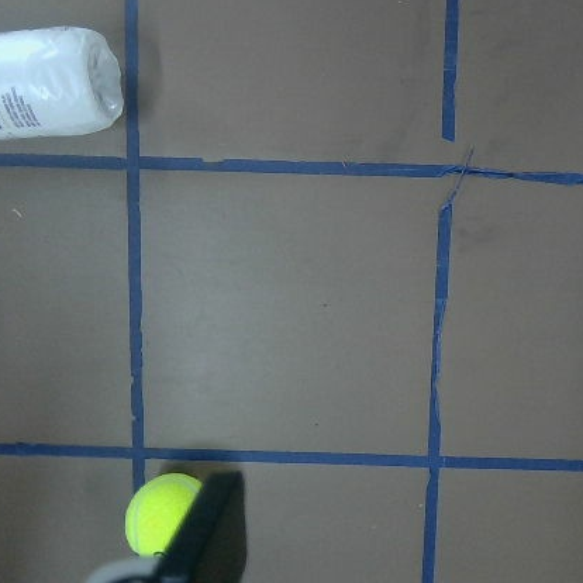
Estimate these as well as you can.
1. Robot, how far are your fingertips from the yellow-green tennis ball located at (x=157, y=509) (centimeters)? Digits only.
41.1
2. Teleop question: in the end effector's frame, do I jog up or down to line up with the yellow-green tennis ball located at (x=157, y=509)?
down
